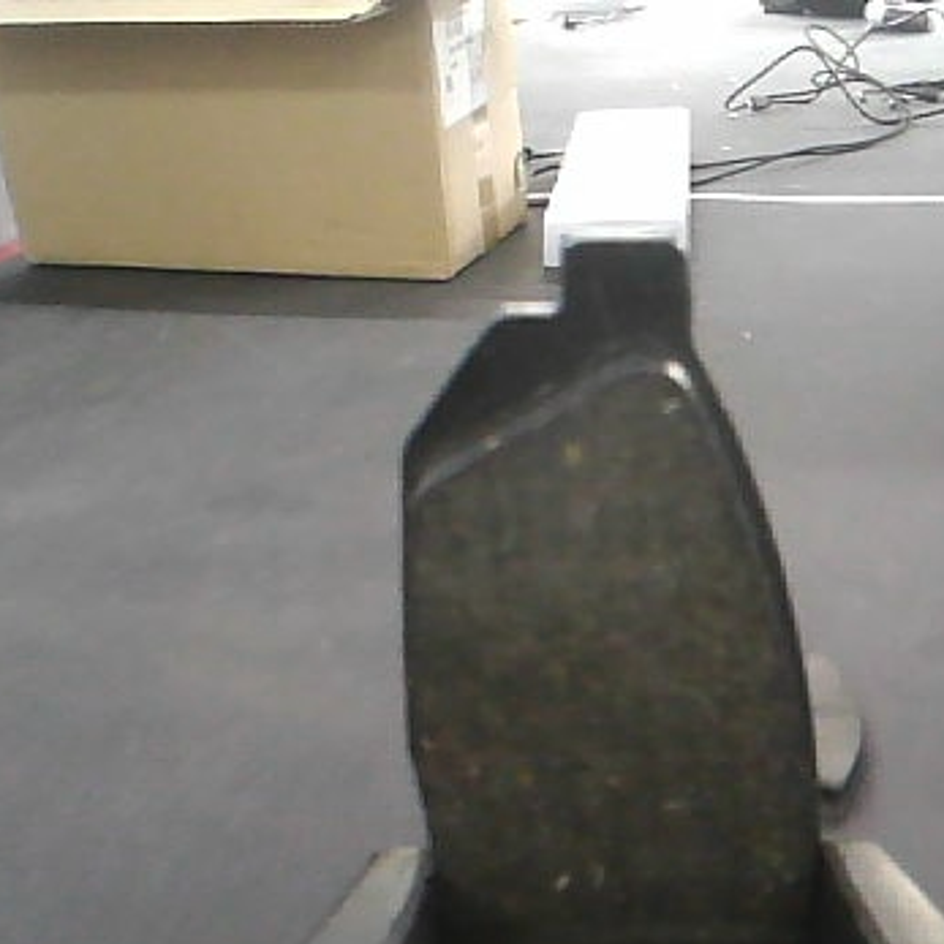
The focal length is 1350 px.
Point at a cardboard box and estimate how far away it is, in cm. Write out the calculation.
Location: (175, 134)
Opposite edges: (1, 140), (520, 140)
Apparent size = 520 - 1 = 519 px
Actual size ≈ 50.2 cm
Depth = focal length × actual size / apparent size = 1350 × 50.2 / 519 = 130.6 cm
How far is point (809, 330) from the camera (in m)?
1.115
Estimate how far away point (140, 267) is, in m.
1.350
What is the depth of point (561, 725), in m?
0.112
